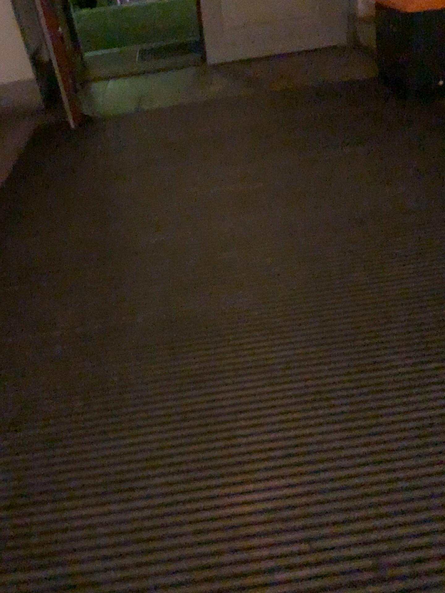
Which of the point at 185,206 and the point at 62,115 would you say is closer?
the point at 185,206

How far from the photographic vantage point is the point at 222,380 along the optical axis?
1.81 meters

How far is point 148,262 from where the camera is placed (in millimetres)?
2482

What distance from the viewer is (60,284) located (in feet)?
7.91

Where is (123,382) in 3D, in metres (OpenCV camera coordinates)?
(-0.37, 0.34, 1.85)

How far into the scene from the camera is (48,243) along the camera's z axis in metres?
2.76

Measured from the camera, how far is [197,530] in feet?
4.50

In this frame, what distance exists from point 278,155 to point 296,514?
2.51 m

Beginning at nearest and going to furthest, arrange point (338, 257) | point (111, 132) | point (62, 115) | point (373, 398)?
point (373, 398), point (338, 257), point (111, 132), point (62, 115)

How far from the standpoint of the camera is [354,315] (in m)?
1.99

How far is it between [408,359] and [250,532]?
83 cm

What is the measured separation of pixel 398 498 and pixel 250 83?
4.26 metres

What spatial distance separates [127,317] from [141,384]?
0.41m

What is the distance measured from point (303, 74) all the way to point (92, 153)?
2.27m

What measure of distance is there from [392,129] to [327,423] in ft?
8.50

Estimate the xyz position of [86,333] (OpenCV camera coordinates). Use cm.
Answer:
(-57, 18, 210)

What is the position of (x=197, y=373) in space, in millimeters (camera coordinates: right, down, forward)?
(-91, 309, 1852)

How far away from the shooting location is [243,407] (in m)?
1.69

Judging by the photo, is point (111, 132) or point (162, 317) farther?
point (111, 132)

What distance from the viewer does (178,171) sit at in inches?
132

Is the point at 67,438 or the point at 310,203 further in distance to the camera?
the point at 310,203

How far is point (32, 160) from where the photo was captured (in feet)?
12.7

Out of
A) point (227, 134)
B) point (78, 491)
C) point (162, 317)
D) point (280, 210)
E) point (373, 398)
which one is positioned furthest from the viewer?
point (227, 134)
